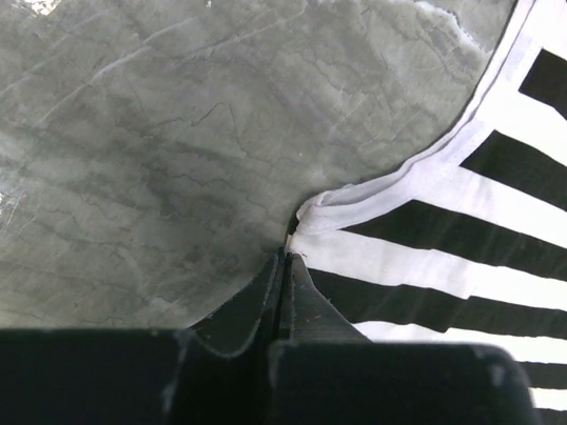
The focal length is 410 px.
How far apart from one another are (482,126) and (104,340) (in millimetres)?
173

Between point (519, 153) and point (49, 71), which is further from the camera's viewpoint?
point (519, 153)

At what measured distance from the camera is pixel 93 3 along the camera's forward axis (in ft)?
0.347

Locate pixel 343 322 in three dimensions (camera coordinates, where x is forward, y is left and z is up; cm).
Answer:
(8.5, -1.2, -2.3)

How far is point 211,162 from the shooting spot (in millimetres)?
131

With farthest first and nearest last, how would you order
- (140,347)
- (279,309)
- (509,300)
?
(509,300) > (279,309) > (140,347)

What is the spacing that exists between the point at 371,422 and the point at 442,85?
0.504 feet

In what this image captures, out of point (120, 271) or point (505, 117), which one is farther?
point (505, 117)

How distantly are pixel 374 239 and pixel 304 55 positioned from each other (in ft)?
0.253

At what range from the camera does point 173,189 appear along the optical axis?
0.129 metres

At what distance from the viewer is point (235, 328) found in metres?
0.081

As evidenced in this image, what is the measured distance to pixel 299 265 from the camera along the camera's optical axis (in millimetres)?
129

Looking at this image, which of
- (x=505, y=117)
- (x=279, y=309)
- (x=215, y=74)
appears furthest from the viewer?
(x=505, y=117)

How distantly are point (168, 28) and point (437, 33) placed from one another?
96 mm

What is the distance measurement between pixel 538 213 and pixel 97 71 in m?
0.205

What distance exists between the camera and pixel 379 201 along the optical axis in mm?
160

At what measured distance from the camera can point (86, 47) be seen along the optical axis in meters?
0.108

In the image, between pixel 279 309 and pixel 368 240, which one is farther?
pixel 368 240

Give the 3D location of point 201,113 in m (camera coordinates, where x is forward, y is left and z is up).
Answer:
(0.125, 0.024, 0.030)

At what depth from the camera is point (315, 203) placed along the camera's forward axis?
150mm

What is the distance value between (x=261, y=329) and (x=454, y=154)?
0.124 meters

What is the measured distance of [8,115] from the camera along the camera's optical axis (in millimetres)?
107

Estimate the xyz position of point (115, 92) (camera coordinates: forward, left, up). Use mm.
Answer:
(114, 46, 33)
